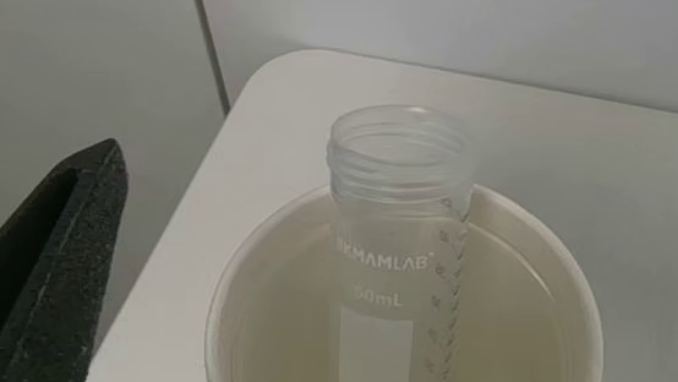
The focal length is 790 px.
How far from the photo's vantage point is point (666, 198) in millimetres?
295

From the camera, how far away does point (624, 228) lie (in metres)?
0.29

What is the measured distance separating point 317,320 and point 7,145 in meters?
0.39

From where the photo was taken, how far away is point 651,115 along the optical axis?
1.041 feet

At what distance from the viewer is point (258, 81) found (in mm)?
341

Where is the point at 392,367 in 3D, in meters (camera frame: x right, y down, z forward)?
(0.012, 0.040, 0.180)

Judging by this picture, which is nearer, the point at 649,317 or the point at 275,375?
the point at 275,375

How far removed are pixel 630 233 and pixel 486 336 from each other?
4.97 inches

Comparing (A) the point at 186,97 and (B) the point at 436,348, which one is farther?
(A) the point at 186,97

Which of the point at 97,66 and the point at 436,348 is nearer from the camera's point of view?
the point at 436,348

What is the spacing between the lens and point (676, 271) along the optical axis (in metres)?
0.28

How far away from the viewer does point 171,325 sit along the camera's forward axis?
0.28 meters

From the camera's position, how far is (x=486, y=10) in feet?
1.00

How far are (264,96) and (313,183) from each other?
5.2cm

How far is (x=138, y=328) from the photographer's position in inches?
10.87

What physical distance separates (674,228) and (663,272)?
0.02 metres

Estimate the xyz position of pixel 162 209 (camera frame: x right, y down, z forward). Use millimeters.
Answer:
(-115, 12, 516)
